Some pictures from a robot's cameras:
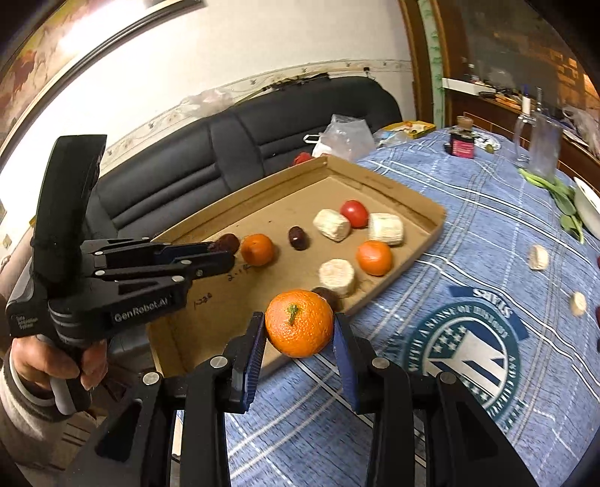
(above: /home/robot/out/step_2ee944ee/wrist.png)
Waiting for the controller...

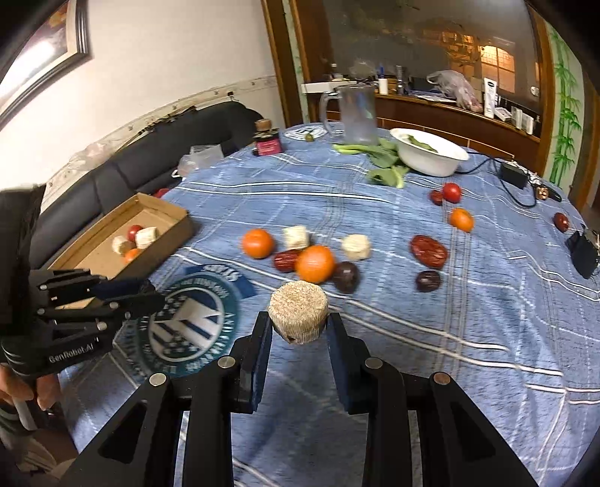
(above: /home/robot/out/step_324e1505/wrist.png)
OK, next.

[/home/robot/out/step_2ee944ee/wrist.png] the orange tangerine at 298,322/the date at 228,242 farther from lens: date
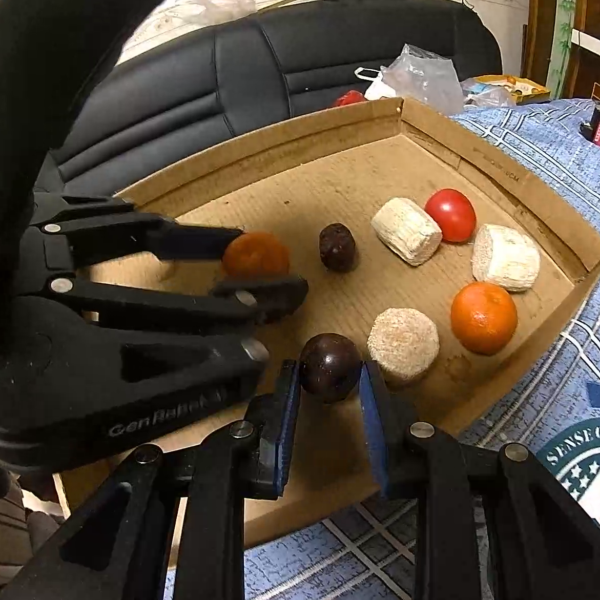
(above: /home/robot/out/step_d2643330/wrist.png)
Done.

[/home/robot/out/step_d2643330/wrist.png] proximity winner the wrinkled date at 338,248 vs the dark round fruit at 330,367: dark round fruit
